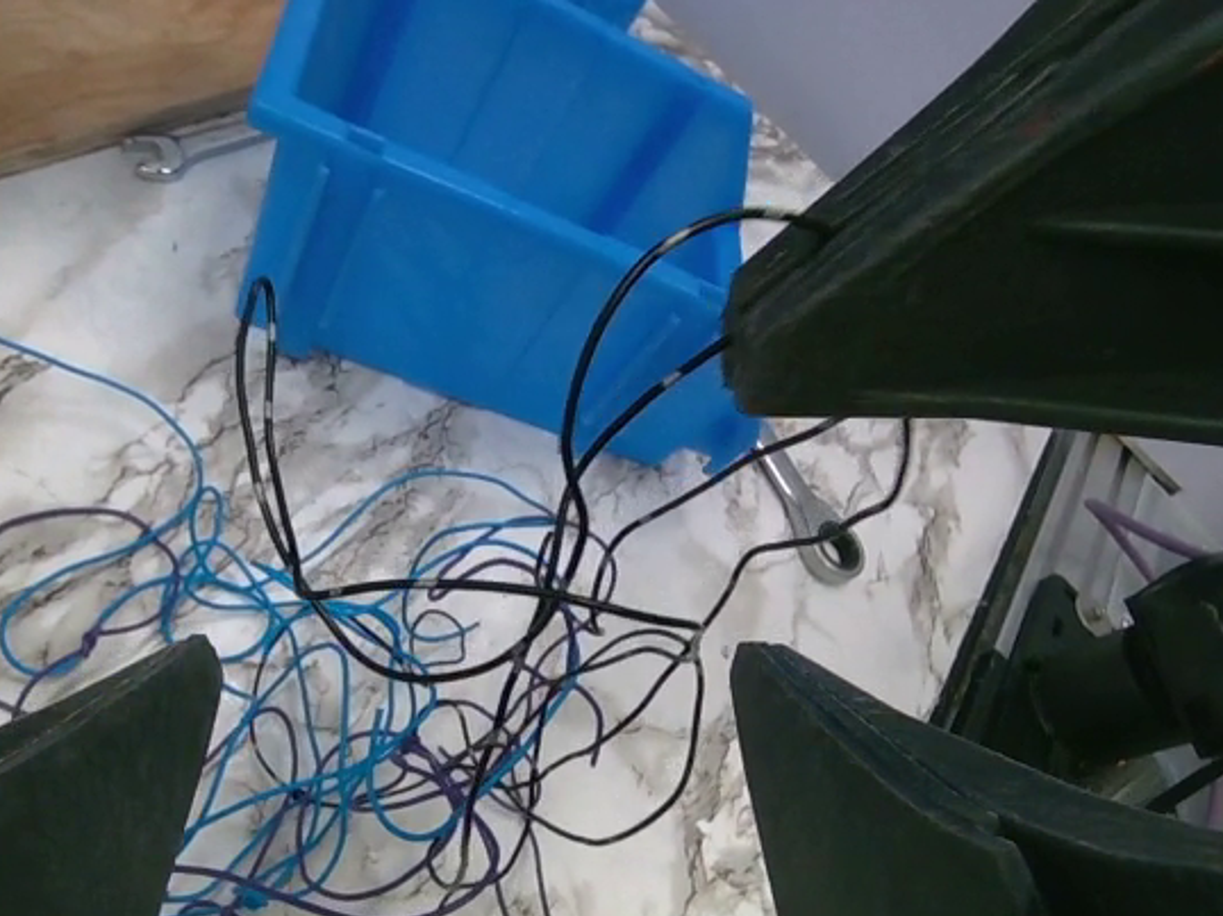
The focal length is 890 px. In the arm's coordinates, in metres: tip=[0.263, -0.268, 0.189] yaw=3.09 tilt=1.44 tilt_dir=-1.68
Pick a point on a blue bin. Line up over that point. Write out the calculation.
Blue bin: pixel (483, 157)
Spot straight below the gripper: (271, 870)
Gap right in the picture: about 0.046 m
Gap up in the picture: about 0.336 m
Picture right, in the arm's axes = (cos(yaw), sin(yaw)) = (cos(3.09), sin(3.09)) = (-0.999, 0.052)
Picture up, in the arm's axes = (-sin(yaw), cos(yaw)) = (-0.052, -0.999)
Move = gap right * picture right + gap up * picture up = 0.046 * (-0.999, 0.052) + 0.336 * (-0.052, -0.999) = (-0.063, -0.333) m
New position = tip + move = (0.263, -0.268) + (-0.063, -0.333) = (0.200, -0.601) m
Distance to move = sqrt((-0.063)^2 + (-0.333)^2) = 0.339 m
Already lined up (within 0.02 m)? 0.339 >= 0.02, so no
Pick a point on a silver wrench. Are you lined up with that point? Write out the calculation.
Silver wrench: pixel (837, 558)
Spot straight below the gripper: (271, 870)
Gap right in the picture: about 0.271 m
Gap up in the picture: about 0.183 m
Picture right, in the arm's axes = (cos(yaw), sin(yaw)) = (cos(3.09), sin(3.09)) = (-0.999, 0.052)
Picture up, in the arm's axes = (-sin(yaw), cos(yaw)) = (-0.052, -0.999)
Move = gap right * picture right + gap up * picture up = 0.271 * (-0.999, 0.052) + 0.183 * (-0.052, -0.999) = (-0.280, -0.169) m
New position = tip + move = (0.263, -0.268) + (-0.280, -0.169) = (-0.017, -0.437) m
Distance to move = sqrt((-0.280)^2 + (-0.169)^2) = 0.327 m
Lined up (within 0.02 m)? 0.327 >= 0.02, so no
